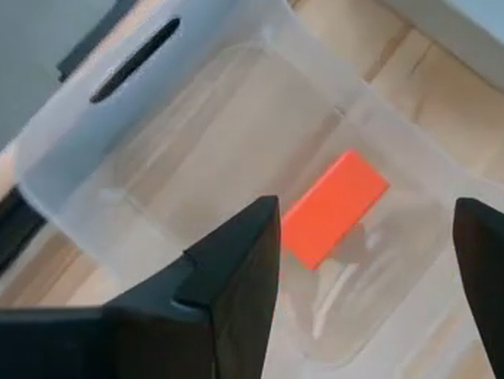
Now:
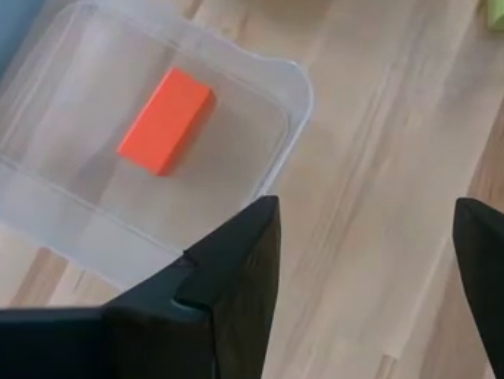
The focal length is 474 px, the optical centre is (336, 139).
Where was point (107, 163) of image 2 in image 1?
hidden
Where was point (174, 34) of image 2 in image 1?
[343, 101]
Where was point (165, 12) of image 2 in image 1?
[338, 74]
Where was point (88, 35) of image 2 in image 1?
[250, 81]
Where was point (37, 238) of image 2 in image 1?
hidden
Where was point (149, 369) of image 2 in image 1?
on the gripper
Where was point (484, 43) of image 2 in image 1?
out of view
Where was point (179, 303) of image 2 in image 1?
on the gripper
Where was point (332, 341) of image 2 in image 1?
out of view
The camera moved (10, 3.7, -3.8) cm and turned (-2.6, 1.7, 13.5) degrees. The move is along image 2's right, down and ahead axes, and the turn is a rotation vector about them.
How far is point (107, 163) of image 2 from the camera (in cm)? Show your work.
Match in image 1: hidden, so can't triangulate
Depth ≈ 30.8 cm
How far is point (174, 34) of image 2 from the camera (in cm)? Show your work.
Match in image 1: (343, 101)
Lens distortion: small
Without the rotation = (343, 101) rotated by (2.6, -1.7, -13.5) degrees = (317, 81)
Parallax in x = 317 − 174 = 143 px
Pixels from centre = 317 − 336 = -19 px
Depth = (focal length × move right − pixels from centre × move ahead) / parallax = (474 × 10 − (-19) × (-3.8)) / 143 = (4740 − 72.2) / 143 = 4667.8 / 143 = 32.6 cm
